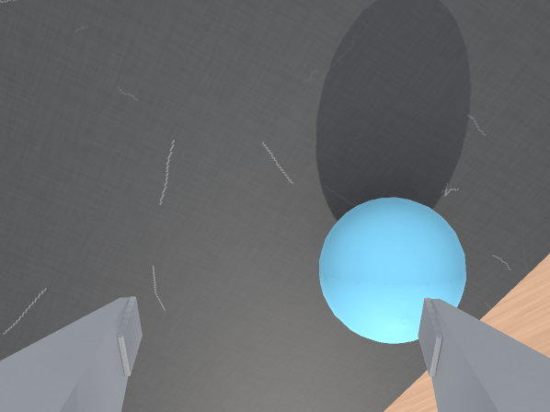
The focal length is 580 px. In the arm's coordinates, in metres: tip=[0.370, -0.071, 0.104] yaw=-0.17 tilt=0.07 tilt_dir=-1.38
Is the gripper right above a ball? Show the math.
Ball: pixel (390, 268)
Going straight down, the gripper lands at: (275, 137)
Gap right in the picture ≈ 0.039 m
Gap up in the picture ≈ -0.025 m
Picture right, in the arm's axes = (cos(yaw), sin(yaw)) = (cos(-0.17), sin(-0.17)) = (0.986, -0.169)
Picture up, in the arm's axes = (-sin(yaw), cos(yaw)) = (0.169, 0.986)
Move = gap right × picture right + gap up × picture up = 0.039 × (0.986, -0.169) + (-0.025) × (0.169, 0.986) = (0.034, -0.031) m
New position = tip + move = (0.370, -0.071) + (0.034, -0.031) = (0.404, -0.102) m
Length of the move = √(0.034² + (-0.031)²) = 0.046 m
Lined up (within 0.02 m)? 0.046 ≥ 0.02, so no
